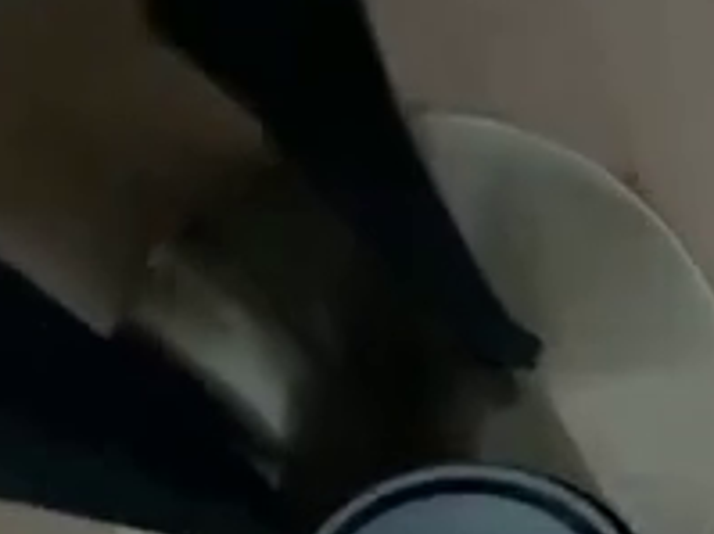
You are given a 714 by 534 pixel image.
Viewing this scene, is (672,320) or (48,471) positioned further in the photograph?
(672,320)

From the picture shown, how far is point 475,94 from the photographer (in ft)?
0.603

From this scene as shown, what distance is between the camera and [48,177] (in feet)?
0.597

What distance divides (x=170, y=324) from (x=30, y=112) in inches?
1.51

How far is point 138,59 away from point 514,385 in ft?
0.254

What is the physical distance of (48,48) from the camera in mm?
179

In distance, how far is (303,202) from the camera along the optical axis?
0.181 metres

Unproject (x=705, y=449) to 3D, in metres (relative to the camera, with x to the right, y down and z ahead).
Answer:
(0.058, 0.031, 0.194)

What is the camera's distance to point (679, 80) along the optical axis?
7.29 inches

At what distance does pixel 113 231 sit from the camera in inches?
7.23

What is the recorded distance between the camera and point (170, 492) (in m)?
0.148

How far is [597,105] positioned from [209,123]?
0.060 metres

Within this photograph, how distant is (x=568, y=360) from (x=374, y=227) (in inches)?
2.43

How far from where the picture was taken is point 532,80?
0.184m

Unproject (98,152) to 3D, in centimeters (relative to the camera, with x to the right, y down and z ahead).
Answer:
(-4.0, -1.7, 18.2)

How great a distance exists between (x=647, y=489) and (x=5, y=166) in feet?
0.381

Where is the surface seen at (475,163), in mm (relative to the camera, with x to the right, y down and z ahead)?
(18, -16, 184)

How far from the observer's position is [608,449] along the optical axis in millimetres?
193

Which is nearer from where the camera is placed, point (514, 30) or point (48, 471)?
point (48, 471)

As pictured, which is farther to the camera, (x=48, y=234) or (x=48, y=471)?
(x=48, y=234)

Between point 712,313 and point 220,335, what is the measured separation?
0.079 meters
